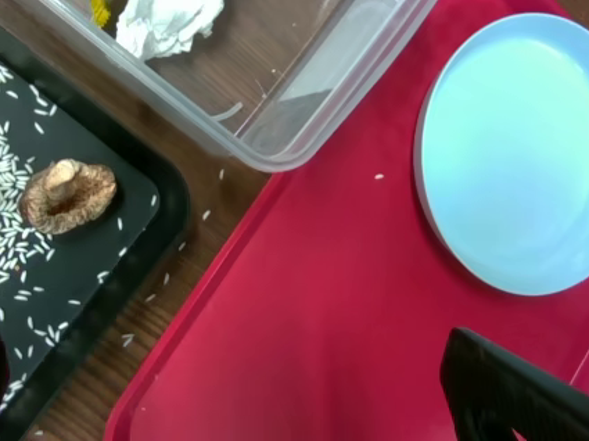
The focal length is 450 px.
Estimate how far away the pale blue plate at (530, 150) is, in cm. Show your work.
True size ≈ 18.8 cm
Edges: (530, 14), (530, 294)
Size in the image = 294 - 14 = 280 px
Distance = focal length × true size / size in the image = 450 × 18.8 / 280 = 30.2 cm
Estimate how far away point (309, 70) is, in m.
0.240
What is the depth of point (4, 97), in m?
0.231
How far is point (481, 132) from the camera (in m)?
0.304
